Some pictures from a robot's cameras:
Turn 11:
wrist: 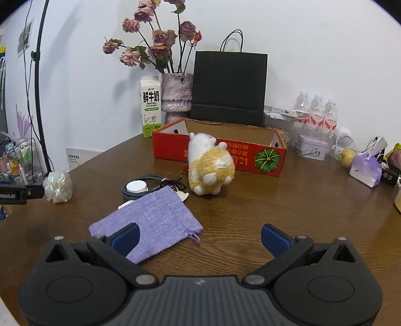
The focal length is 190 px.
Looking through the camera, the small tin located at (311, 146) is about 54.2 centimetres away.
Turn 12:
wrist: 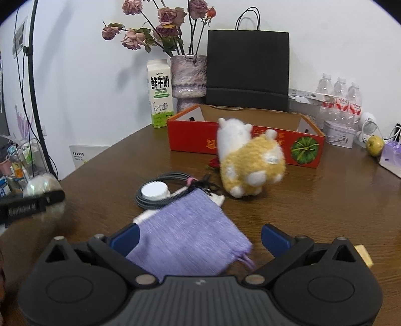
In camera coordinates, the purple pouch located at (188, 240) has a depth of 16.8 centimetres.
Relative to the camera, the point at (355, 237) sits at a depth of 17.3 centimetres.
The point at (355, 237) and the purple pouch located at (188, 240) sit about 21.6 centimetres from each other.
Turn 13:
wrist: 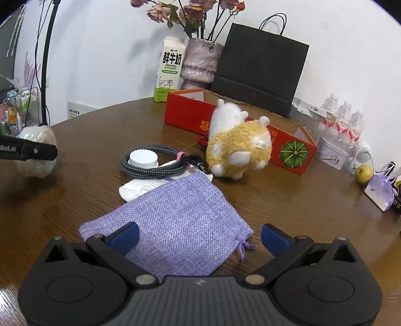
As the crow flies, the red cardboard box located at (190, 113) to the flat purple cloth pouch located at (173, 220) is 27.2 centimetres.
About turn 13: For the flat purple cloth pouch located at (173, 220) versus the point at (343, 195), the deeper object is the point at (343, 195).
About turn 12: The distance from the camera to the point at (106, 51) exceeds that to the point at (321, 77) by 15.7 centimetres.
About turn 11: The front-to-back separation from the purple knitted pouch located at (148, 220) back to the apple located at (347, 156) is 24.2 centimetres.
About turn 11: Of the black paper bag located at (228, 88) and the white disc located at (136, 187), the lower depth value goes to the white disc.
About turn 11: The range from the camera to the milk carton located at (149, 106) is 61.8 centimetres.
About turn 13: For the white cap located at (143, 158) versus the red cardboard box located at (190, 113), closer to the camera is the white cap.
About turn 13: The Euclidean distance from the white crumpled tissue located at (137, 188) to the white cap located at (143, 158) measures 5.4 centimetres.
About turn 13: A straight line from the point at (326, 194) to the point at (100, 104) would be 106.4 centimetres long.
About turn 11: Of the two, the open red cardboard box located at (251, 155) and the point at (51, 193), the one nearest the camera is the point at (51, 193).
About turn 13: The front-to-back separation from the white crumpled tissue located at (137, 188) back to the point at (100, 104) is 66.4 centimetres.
